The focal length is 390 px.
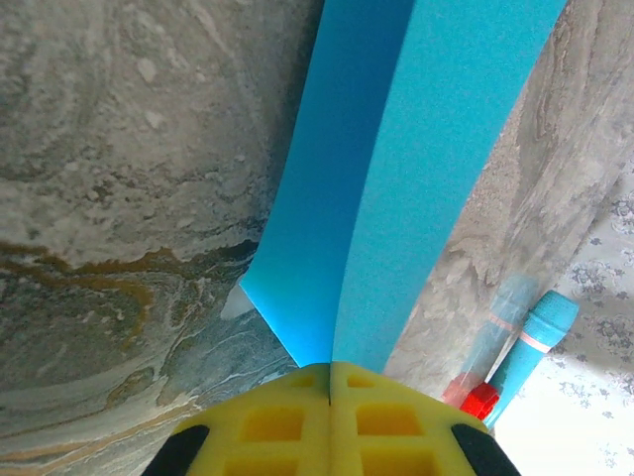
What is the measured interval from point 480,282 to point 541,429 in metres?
0.543

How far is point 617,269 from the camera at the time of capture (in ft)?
1.882

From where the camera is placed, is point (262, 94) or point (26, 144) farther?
point (262, 94)

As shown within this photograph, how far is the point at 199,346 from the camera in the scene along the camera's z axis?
0.286 ft

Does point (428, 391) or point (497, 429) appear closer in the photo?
point (428, 391)

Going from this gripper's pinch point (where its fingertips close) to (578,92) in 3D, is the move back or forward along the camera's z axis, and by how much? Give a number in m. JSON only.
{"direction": "forward", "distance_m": 0.115}

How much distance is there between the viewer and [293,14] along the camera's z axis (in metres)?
0.066

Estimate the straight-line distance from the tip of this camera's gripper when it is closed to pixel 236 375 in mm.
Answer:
26

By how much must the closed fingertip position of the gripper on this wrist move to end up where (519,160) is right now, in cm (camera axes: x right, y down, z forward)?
(9.5, -7.3, 9.6)

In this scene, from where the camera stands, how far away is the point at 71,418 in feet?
0.234

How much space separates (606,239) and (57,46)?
27.96 inches

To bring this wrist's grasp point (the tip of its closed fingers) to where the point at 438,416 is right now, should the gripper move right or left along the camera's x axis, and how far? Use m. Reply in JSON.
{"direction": "right", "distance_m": 0.018}

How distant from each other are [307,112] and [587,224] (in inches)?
22.14

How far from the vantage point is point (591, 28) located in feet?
0.576

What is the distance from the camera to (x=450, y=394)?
0.353 meters

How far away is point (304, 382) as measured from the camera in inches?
3.12

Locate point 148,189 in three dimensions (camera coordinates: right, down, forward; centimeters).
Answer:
(-2.8, -0.8, 6.2)

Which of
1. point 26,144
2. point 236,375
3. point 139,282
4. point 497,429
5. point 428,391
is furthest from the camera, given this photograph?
point 497,429

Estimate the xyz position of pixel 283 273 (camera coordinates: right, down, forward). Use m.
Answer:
(-0.008, 0.007, 0.082)

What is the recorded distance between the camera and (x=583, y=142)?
27.3 cm

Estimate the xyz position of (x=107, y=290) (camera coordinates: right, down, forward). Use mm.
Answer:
(-36, 9, 65)

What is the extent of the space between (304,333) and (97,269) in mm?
44

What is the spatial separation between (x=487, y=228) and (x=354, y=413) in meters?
0.161

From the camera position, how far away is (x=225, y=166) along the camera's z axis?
70 millimetres

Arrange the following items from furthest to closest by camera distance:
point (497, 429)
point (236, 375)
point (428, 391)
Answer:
point (497, 429)
point (428, 391)
point (236, 375)

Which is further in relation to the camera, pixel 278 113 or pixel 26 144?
pixel 278 113

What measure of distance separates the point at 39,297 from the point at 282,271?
0.042 metres
